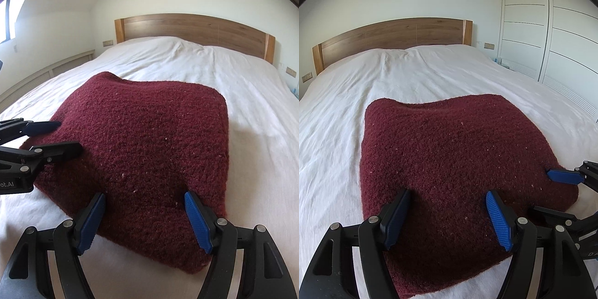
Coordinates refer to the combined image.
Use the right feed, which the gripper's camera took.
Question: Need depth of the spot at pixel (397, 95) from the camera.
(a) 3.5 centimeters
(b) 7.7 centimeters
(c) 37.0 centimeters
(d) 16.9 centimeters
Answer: c

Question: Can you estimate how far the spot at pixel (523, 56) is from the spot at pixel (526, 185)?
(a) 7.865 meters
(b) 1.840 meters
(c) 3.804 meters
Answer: b

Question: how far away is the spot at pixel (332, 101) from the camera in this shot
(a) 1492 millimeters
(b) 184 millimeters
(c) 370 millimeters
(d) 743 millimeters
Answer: c

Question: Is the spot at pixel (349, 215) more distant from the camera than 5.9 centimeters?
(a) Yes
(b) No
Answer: a

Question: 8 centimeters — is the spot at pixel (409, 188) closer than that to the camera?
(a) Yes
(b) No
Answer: b

